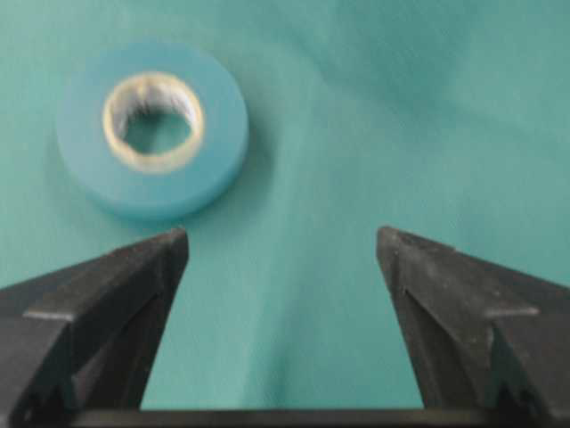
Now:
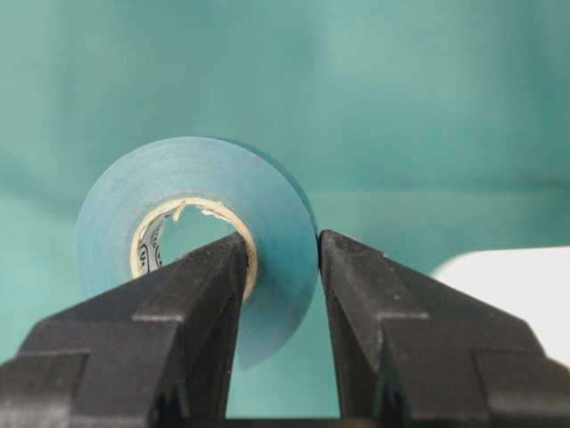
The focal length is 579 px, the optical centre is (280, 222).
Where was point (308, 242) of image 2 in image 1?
moved
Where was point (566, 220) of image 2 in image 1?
out of view
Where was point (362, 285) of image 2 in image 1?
on the gripper
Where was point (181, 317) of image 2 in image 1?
on the gripper
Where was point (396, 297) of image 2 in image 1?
on the gripper
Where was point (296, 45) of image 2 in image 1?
out of view
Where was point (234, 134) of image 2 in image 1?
[526, 84]
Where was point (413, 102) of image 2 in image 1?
out of view
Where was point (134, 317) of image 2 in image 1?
on the gripper
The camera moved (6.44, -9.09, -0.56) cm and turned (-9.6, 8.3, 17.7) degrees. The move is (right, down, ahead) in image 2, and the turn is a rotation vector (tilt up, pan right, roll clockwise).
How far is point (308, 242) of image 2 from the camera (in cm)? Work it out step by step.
In image 1: it moved, so can't triangulate
Depth: about 14.3 cm
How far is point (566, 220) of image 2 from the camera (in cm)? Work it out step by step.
In image 1: out of view, so can't triangulate
Depth: about 28.1 cm
